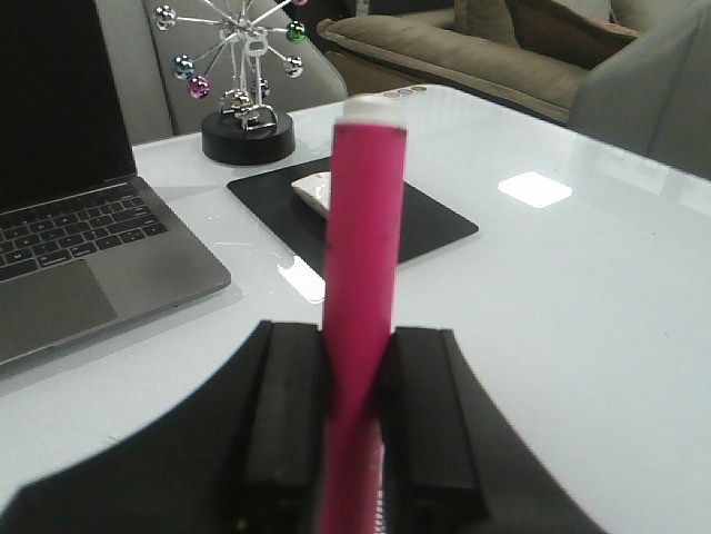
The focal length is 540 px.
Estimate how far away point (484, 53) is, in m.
1.30
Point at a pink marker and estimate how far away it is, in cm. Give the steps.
Pixel: (369, 136)
Edges: (323, 313), (390, 317)
Apparent span = √((390 − 323)² + (317 − 313)²) = 67 px
True span ≈ 1.3 cm
Depth = focal length × true span ÷ apparent span = 540 × 1.3 ÷ 67 = 10.5 cm
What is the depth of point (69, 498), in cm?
6.1
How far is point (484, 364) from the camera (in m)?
0.36
